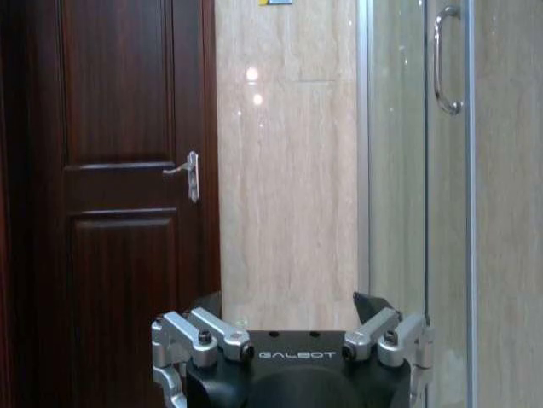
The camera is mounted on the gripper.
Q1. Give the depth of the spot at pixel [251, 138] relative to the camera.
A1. 39.5 inches

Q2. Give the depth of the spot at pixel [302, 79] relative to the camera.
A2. 39.5 inches

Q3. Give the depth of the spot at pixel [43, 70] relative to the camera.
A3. 42.5 inches

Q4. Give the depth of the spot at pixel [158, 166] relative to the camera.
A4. 43.1 inches

